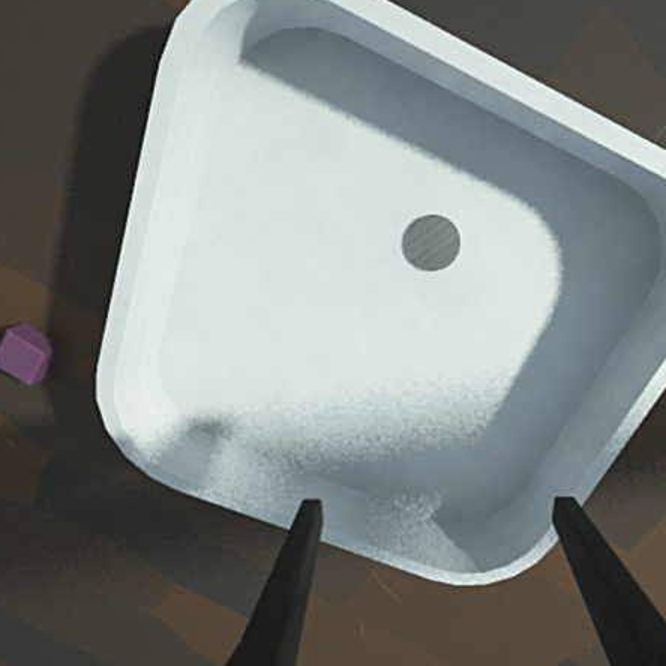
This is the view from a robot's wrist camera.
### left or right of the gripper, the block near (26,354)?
Left.

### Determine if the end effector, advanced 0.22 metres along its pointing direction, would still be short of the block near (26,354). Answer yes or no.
No.

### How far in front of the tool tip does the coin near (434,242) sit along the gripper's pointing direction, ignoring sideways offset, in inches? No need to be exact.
Around 4 inches.

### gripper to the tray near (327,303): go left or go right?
Left.

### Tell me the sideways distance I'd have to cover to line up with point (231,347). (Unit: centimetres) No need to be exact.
Left: 9 centimetres.

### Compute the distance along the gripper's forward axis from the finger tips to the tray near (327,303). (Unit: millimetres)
Around 107 millimetres.

